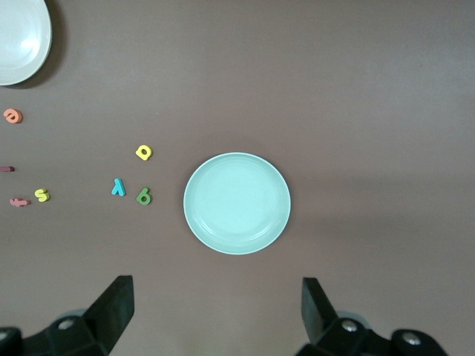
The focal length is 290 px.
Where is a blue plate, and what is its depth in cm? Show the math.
Position in the image: (236, 200)
Endpoints: (183, 203), (290, 203)
Apparent size = 290 - 183 = 107 px
Real size ≈ 19.8 cm
Distance from the camera = focal length · real size / apparent size = 290 · 19.8 / 107 = 53.7 cm
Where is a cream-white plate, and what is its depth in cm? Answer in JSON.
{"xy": [25, 21], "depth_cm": 48.5}
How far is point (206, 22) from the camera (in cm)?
48.6
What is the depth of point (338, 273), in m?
0.584
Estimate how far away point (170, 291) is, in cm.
60.4
